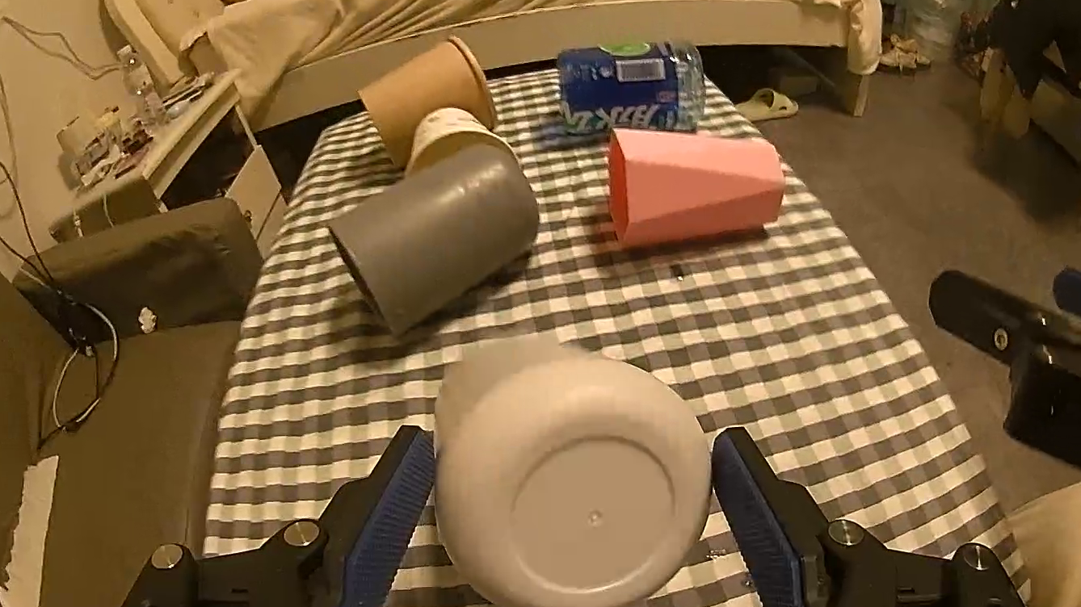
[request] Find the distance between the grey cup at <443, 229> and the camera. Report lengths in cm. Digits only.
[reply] 23.8
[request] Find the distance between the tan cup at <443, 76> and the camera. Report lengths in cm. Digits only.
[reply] 33.1
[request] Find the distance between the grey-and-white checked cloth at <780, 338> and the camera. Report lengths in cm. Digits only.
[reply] 24.2
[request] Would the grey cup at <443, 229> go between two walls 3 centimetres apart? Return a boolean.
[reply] false
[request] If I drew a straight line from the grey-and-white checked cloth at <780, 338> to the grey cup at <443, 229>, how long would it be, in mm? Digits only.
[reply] 180
